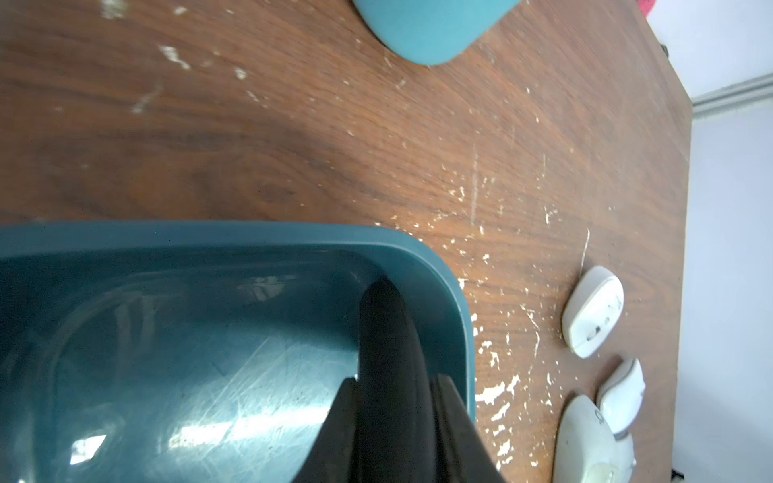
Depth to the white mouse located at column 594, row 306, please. 0.268 m
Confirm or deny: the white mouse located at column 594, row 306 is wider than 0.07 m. nope
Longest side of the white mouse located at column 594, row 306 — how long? 0.085 m
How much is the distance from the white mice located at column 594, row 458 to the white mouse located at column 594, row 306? 0.133 m
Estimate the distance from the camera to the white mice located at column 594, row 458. 0.255 m
